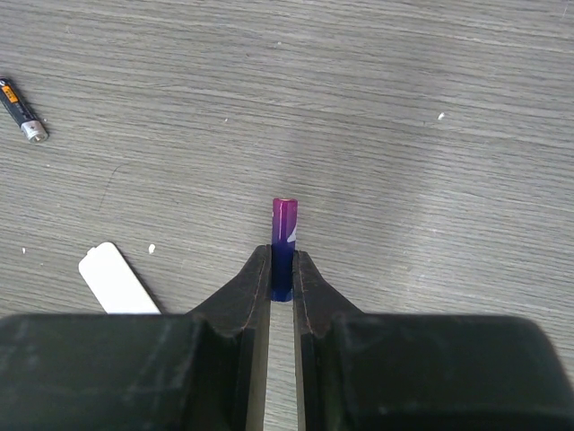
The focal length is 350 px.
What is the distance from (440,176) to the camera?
0.182 meters

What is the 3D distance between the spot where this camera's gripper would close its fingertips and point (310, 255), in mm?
45

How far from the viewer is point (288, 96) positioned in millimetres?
186

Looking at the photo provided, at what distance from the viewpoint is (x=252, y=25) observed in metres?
0.184

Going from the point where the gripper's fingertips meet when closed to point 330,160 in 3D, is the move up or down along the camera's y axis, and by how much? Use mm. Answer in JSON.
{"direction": "up", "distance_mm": 47}

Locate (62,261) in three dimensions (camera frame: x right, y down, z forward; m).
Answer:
(-0.133, 0.027, 0.205)

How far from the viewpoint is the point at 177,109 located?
192 mm

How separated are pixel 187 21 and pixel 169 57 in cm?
2.1

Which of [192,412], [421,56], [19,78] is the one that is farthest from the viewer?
[19,78]

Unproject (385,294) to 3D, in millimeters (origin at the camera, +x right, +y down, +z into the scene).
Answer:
(52, 43, 189)

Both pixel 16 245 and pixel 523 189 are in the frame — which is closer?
pixel 523 189

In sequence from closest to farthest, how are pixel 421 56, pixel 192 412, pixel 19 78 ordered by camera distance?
pixel 192 412 < pixel 421 56 < pixel 19 78

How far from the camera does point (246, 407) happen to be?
0.069m

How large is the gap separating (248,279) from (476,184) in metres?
0.137

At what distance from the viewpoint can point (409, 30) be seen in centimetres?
17.7

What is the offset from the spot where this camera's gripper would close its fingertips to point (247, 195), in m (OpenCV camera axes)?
(-0.019, -0.029, 0.042)

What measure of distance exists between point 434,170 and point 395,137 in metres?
0.026

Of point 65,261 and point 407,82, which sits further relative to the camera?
point 65,261

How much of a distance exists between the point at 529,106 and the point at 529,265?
0.081m

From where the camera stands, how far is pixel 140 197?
197 mm

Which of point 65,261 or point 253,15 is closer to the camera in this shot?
point 253,15

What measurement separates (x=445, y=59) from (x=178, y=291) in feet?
0.620

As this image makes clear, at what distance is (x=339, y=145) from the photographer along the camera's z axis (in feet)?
0.608

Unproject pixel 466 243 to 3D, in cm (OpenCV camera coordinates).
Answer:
(9.4, 1.5, 18.3)

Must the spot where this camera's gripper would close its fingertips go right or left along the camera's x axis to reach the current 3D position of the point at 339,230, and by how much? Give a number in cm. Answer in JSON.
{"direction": "right", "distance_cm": 3.0}

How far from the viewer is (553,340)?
183 millimetres

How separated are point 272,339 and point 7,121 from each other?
0.197 m
